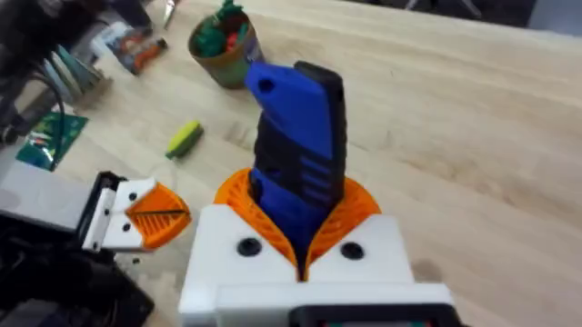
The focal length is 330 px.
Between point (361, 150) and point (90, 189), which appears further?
point (361, 150)

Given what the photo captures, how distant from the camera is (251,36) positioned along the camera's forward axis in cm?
64.9

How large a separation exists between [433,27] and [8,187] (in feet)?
2.31

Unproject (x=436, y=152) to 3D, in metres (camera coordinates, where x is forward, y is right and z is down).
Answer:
(0.522, 0.223, -0.010)

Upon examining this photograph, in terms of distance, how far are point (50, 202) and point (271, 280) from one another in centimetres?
36.3

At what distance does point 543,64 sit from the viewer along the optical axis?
0.54 m

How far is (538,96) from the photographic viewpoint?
518mm

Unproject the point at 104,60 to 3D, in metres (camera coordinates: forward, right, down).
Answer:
(0.926, -0.532, -0.274)

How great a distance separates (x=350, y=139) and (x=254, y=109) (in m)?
0.21

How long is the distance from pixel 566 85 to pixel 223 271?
0.61 metres

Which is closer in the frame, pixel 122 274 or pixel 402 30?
pixel 122 274

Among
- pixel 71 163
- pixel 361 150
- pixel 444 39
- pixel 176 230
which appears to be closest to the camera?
pixel 176 230

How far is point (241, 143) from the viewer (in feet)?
2.10

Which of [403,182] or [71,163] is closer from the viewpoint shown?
[403,182]

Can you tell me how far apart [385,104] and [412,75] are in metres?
0.08

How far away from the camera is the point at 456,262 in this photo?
1.432 feet

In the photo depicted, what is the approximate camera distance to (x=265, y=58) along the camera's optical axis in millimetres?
743

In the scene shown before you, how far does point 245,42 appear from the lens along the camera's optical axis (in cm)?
63.4

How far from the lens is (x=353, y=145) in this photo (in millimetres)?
569

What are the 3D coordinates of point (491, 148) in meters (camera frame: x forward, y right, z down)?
(0.500, 0.296, -0.015)

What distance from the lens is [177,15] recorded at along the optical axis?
3.042ft

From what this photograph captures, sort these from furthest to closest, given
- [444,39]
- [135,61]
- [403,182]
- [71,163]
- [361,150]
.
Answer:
[135,61], [71,163], [444,39], [361,150], [403,182]

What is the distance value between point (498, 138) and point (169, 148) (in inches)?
22.51
